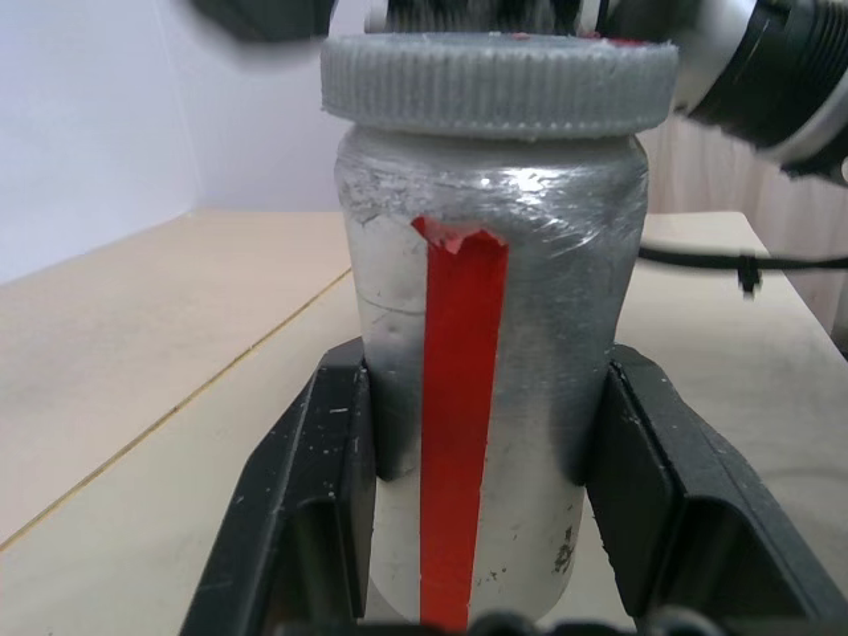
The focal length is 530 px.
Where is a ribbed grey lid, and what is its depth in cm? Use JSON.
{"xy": [469, 85], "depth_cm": 5.6}
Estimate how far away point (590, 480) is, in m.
0.086
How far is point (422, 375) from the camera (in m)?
0.072
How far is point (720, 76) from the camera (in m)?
0.183
